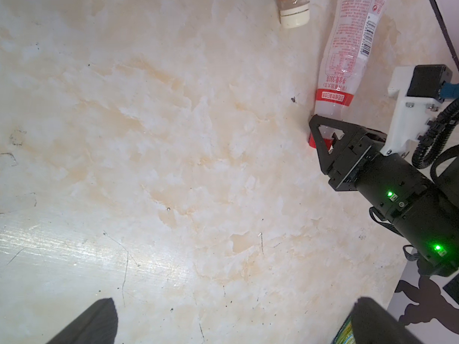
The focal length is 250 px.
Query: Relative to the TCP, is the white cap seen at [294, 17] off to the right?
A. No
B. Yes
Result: B.
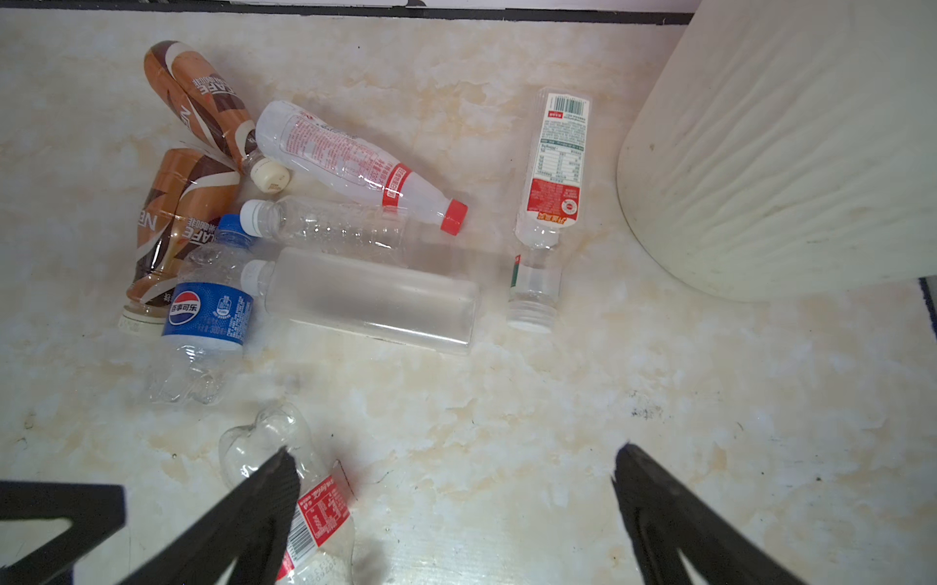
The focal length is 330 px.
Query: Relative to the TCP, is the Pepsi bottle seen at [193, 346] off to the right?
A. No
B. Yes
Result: A.
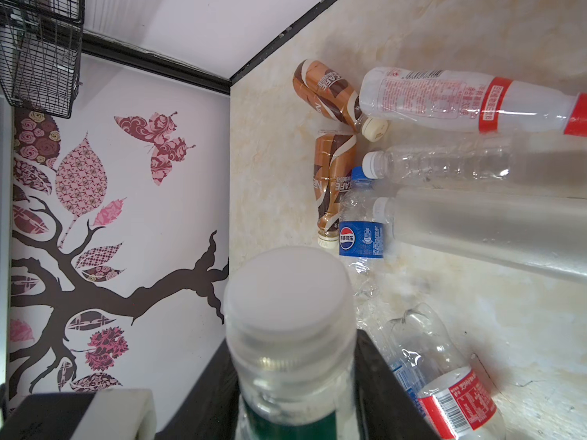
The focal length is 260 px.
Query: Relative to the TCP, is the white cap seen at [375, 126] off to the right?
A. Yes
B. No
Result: A.
